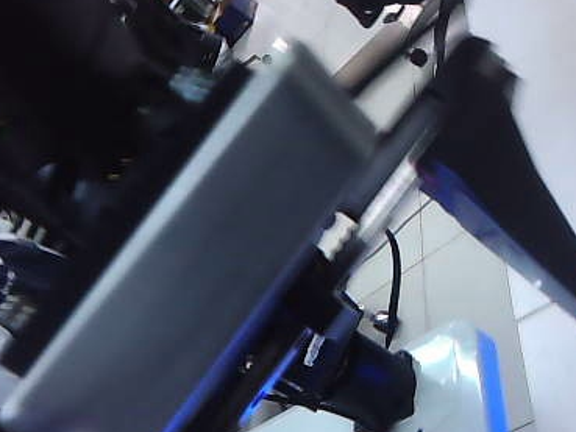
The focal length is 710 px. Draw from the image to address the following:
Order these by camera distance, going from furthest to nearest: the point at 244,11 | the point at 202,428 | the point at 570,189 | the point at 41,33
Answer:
1. the point at 244,11
2. the point at 570,189
3. the point at 202,428
4. the point at 41,33

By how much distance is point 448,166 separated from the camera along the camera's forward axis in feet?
0.56

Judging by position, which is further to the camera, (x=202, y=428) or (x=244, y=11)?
(x=244, y=11)

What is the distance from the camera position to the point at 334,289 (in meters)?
0.19

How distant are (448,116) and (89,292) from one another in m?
0.10

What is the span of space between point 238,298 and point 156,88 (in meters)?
0.11

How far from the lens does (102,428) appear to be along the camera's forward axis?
10.4 centimetres

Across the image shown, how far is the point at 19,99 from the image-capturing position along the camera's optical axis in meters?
0.18

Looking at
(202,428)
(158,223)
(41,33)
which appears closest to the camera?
(158,223)

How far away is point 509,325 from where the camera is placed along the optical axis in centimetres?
51.5

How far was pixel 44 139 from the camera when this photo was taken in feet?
0.63

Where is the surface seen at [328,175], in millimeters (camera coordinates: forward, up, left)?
(107, 6, -6)

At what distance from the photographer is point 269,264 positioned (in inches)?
4.21

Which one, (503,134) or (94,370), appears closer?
(94,370)

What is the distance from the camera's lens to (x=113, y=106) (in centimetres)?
19.7

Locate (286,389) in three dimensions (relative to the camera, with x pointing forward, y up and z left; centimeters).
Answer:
(47.7, -11.7, 0.1)

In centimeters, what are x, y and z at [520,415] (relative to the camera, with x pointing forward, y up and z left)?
(44.4, -12.6, -14.7)

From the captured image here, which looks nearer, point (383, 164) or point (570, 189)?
point (383, 164)

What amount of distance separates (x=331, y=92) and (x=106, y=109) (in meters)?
0.11

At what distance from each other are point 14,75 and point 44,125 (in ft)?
0.07

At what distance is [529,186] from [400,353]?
0.39 metres

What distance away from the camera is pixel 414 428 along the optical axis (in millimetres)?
507
